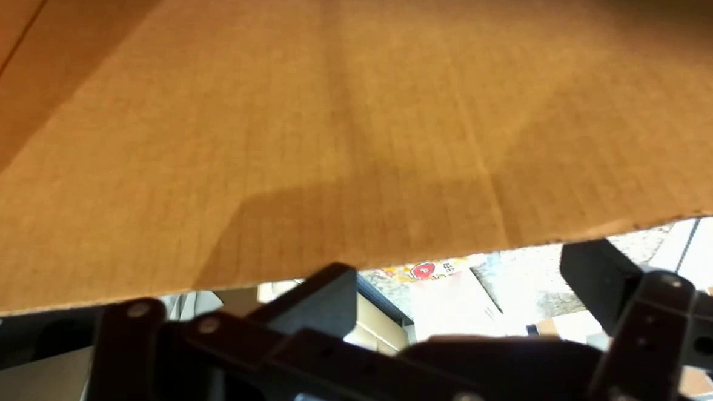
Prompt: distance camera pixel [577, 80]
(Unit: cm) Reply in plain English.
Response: From the viewpoint of this photo, pixel [577, 80] is 16.5 centimeters away.

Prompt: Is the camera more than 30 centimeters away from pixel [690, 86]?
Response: No.

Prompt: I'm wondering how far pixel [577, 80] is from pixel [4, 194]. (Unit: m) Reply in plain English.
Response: distance from pixel [4, 194] to pixel [577, 80] is roughly 0.213 meters

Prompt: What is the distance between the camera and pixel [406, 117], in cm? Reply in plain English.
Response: The range from the camera to pixel [406, 117] is 16.5 centimeters.

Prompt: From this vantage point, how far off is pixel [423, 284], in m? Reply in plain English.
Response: Seen from the camera, pixel [423, 284] lies at a depth of 0.452 meters.

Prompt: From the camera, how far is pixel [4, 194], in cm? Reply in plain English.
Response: Looking through the camera, pixel [4, 194] is about 16.1 centimeters away.

